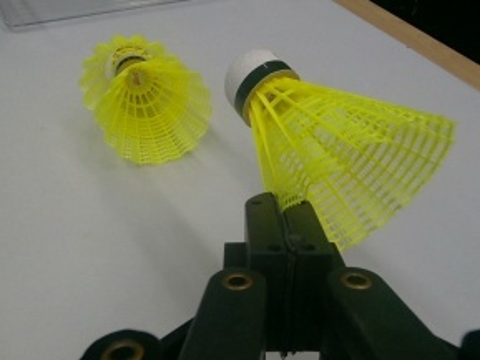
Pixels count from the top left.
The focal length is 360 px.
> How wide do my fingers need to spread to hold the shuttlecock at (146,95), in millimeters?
about 62 millimeters
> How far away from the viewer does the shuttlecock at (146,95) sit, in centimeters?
about 24.7 centimeters
